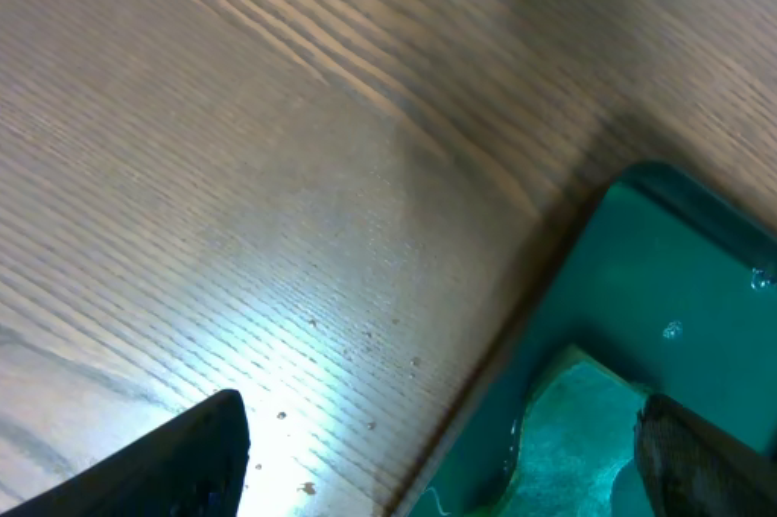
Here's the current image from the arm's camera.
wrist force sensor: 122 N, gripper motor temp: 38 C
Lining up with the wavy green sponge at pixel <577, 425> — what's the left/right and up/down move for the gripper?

Right 0.069 metres / down 0.121 metres

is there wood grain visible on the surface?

Yes, there is.

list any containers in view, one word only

Tray

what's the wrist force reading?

122 N

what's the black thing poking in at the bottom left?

It's one of the gripper's fingers.

